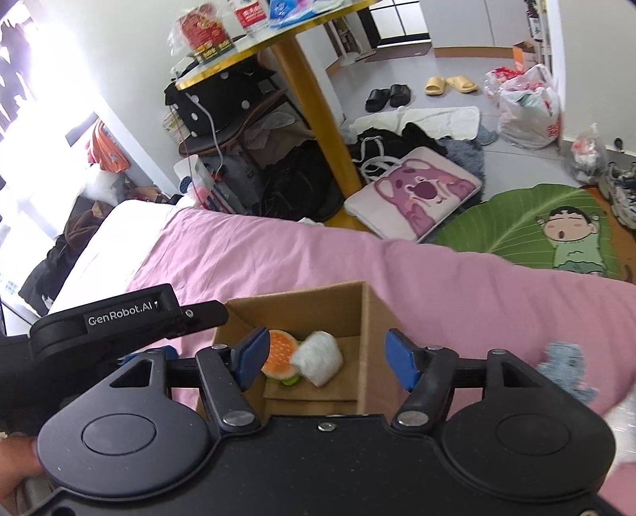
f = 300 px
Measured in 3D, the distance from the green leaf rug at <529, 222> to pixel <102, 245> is 1.358 m.
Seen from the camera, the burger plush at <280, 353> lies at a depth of 0.284 m.
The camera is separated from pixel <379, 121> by 1.325 m.
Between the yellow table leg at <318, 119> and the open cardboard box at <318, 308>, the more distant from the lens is the yellow table leg.
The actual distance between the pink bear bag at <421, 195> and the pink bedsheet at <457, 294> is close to 0.643 m.
